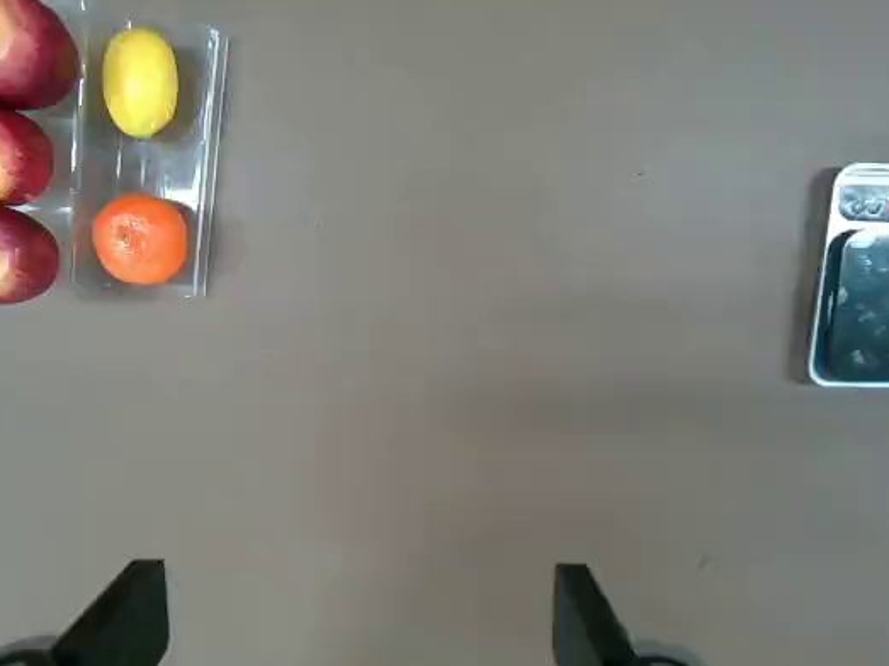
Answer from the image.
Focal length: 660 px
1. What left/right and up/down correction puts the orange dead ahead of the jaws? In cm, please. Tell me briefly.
Move 20.3 cm to the left and 10.5 cm up.
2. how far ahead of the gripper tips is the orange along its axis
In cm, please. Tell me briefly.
38.0 cm more.
